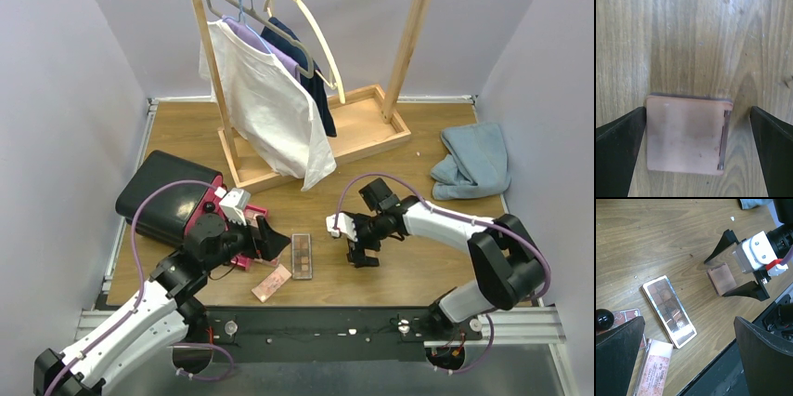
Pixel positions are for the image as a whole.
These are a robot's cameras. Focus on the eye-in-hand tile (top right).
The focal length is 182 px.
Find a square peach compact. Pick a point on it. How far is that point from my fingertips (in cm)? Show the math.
Where the fingertips would meet: at (697, 110), depth ≈ 14.9 cm
Square peach compact: at (688, 134), depth ≈ 14.8 cm
Forward = object depth − fingertip depth = 14.8 − 14.9 = -0.1 cm
Right of the fingertips ≈ -0.8 cm
Down from the fingertips ≈ 1.9 cm
Distance = √(forward² + right² + down²) = √((-0.1)² + (-0.8)² + 1.9²) = 2.1 cm
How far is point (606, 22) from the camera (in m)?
0.135
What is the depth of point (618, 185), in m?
0.101
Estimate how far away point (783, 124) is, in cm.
10.2
